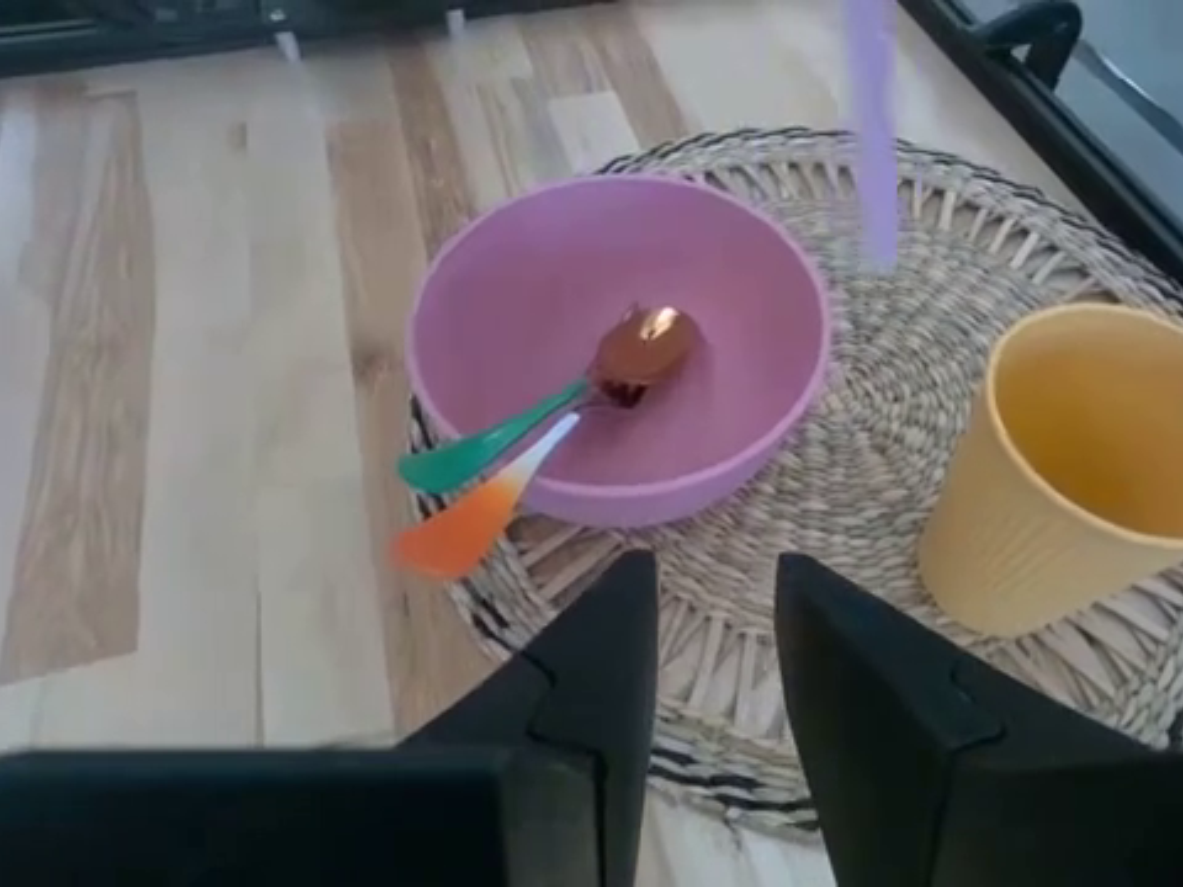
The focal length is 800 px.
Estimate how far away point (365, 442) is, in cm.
34.5
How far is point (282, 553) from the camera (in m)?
0.31
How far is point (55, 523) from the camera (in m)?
0.32
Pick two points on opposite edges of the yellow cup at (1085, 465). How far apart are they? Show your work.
Actual span: about 7.9 cm
Endpoints: (1023, 321), (1135, 579)
Apparent span = sqrt((1135 - 1023)^2 + (579 - 321)^2) = 281 px
